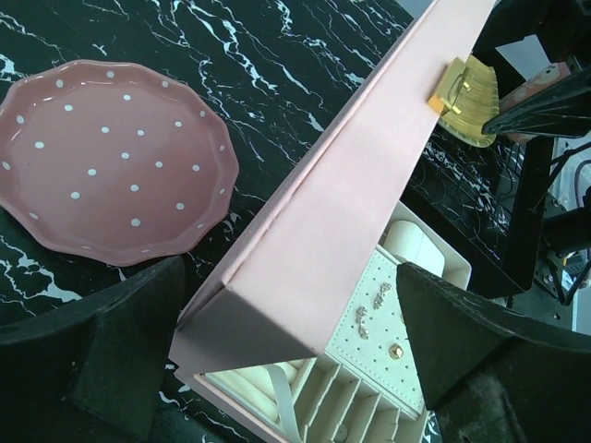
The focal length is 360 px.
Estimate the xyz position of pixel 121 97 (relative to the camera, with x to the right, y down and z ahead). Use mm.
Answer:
(-166, -121, 338)

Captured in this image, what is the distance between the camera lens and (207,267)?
0.33m

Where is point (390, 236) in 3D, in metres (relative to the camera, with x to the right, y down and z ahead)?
(0.089, 0.011, 0.345)

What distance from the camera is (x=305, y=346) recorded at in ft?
0.32

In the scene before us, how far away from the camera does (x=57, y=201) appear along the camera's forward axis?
0.926 ft

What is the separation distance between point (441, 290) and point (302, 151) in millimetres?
336

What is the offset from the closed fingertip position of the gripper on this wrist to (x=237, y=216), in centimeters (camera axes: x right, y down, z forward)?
(-5.7, -2.8, 21.0)

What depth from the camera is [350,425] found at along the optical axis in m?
0.26

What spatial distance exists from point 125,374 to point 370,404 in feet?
0.72

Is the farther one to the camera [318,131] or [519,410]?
[318,131]

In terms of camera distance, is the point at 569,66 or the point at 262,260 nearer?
the point at 262,260

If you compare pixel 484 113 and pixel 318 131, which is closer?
pixel 318 131

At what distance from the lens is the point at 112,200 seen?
0.988 ft

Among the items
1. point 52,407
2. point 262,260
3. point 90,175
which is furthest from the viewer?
point 90,175

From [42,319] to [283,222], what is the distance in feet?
0.21

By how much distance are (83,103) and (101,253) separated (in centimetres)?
14.3

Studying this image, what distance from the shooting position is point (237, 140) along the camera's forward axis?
0.39 m

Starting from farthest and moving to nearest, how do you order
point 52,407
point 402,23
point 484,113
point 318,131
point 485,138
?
point 402,23 > point 484,113 > point 485,138 > point 318,131 > point 52,407

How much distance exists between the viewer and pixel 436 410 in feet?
0.36

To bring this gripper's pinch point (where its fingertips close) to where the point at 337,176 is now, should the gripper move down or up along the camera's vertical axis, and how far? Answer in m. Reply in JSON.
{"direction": "up", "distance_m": 0.036}

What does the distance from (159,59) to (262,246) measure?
1.200 ft

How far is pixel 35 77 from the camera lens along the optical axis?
0.30m

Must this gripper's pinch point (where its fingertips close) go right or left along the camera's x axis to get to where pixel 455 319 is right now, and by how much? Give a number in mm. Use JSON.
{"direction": "right", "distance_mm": 45}

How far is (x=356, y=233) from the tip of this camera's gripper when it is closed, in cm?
4.2

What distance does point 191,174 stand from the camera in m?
0.34

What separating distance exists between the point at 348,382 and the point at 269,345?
189 mm

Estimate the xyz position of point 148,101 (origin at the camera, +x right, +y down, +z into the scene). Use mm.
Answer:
(-145, -120, 348)
